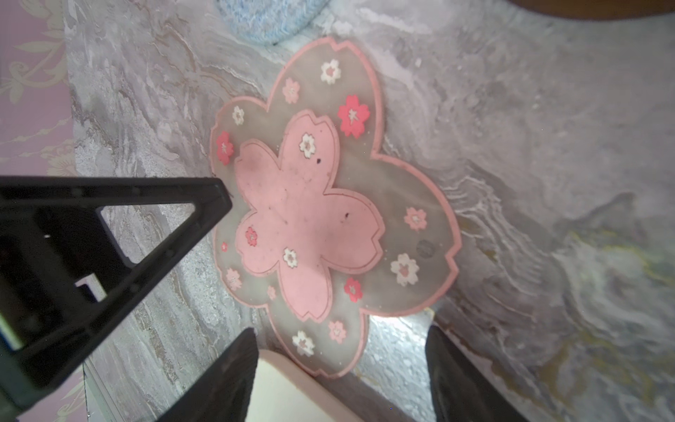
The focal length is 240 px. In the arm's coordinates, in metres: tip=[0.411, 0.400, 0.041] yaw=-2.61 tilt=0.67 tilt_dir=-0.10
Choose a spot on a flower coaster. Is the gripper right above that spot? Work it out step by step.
Flower coaster: at (338, 243)
Going straight down, the gripper lands at: (361, 315)
Offset right in the image ≈ -0.012 m
Offset up in the image ≈ 0.031 m
Image right, in the arm's axes = (cos(yaw), sin(yaw)) = (cos(-2.61), sin(-2.61)) = (-0.862, -0.507)
Image up, in the arm's axes = (-sin(yaw), cos(yaw)) = (0.507, -0.862)
Move = offset right · image right + offset up · image up = -0.012 · (-0.862, -0.507) + 0.031 · (0.507, -0.862) = (0.026, -0.021) m
New position = tip + move = (0.411, 0.400) + (0.026, -0.021) = (0.437, 0.379) m
Distance to move = √(0.026² + (-0.021)²) = 0.033 m
Lined up (within 0.02 m)? 0.033 ≥ 0.02, so no
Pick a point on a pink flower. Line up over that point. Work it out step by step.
Pink flower: at (354, 113)
Going straight down, the gripper lands at: (361, 315)
Offset right in the image ≈ -0.002 m
Offset up in the image ≈ 0.087 m
Image right, in the arm's axes = (cos(yaw), sin(yaw)) = (cos(-2.61), sin(-2.61)) = (-0.862, -0.507)
Image up, in the arm's axes = (-sin(yaw), cos(yaw)) = (0.507, -0.862)
Move = offset right · image right + offset up · image up = -0.002 · (-0.862, -0.507) + 0.087 · (0.507, -0.862) = (0.046, -0.074) m
New position = tip + move = (0.411, 0.400) + (0.046, -0.074) = (0.457, 0.326) m
Distance to move = √(0.046² + (-0.074)²) = 0.087 m
Already lined up (within 0.02 m)? 0.087 ≥ 0.02, so no
